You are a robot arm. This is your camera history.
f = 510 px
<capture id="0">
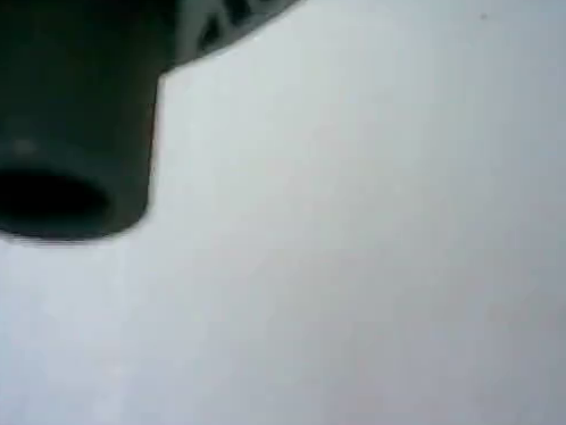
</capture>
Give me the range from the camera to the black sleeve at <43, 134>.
46 millimeters

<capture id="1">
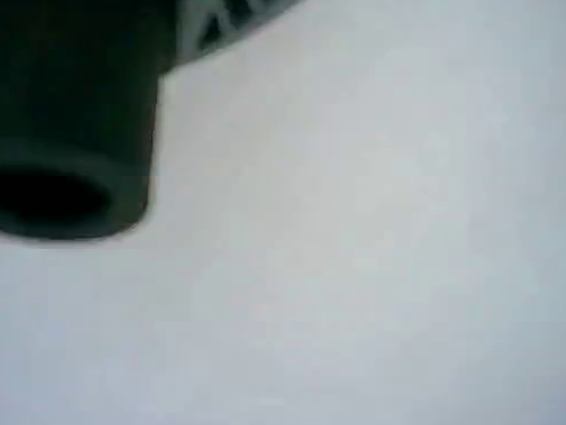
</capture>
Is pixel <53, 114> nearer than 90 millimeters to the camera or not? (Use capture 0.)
Yes

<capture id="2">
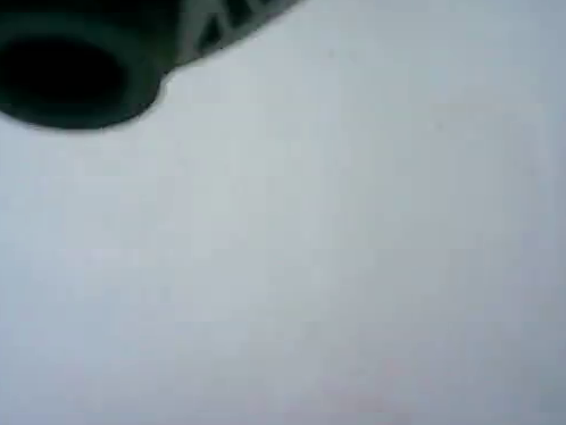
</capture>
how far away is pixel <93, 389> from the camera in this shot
260 millimeters

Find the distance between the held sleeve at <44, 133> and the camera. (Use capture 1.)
60 millimeters

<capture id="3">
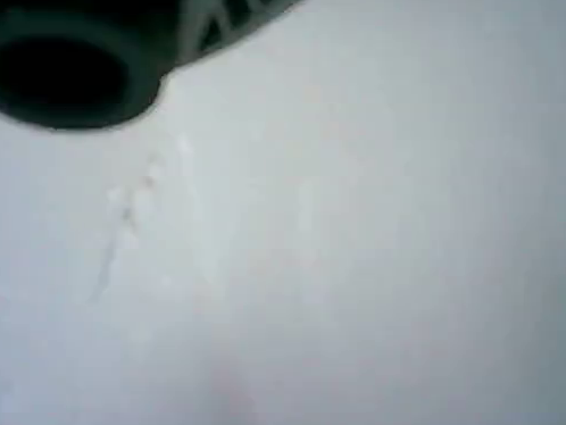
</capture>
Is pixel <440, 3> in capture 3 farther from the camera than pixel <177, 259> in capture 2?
No

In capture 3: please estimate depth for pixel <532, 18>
194 millimeters

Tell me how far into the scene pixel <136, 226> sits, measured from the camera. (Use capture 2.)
237 millimeters

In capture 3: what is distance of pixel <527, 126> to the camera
206 millimeters

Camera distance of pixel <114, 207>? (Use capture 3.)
218 millimeters

